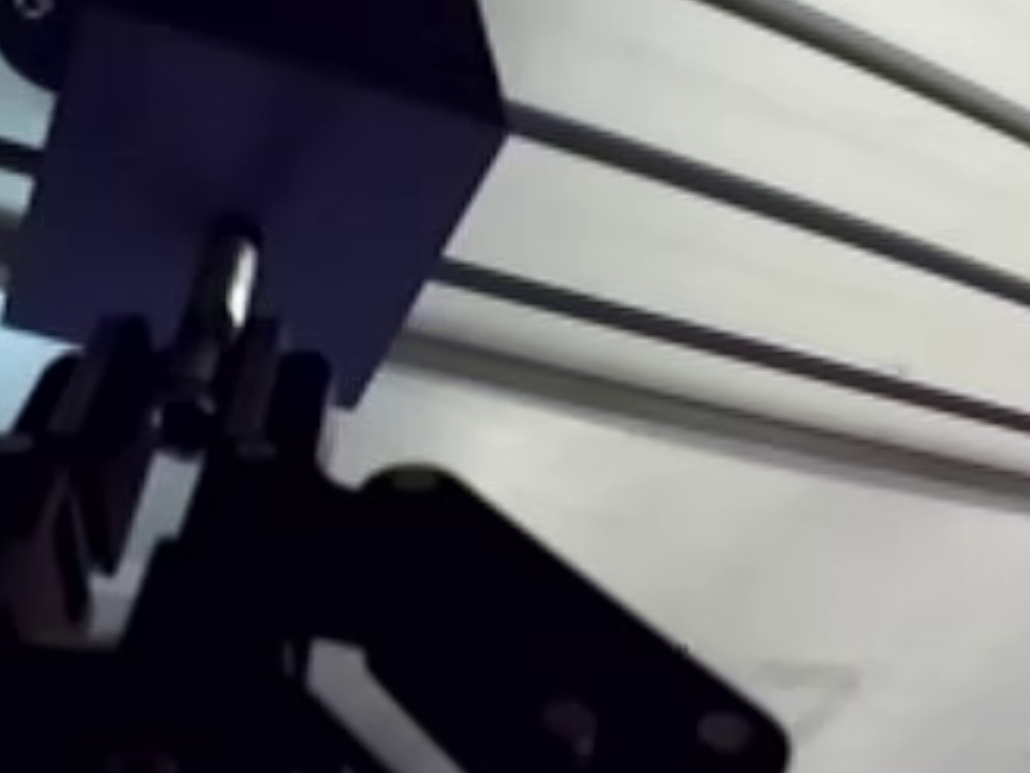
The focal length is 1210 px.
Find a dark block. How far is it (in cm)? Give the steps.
Pixel: (277, 95)
Opposite edges: (59, 84), (482, 178)
Apparent size = √((482 - 59)² + (178 - 84)²) = 433 px
True size ≈ 7.4 cm
Distance = focal length × true size / apparent size = 1210 × 7.4 / 433 = 20.7 cm
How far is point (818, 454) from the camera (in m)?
0.372
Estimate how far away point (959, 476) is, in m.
0.393
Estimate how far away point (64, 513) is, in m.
0.128
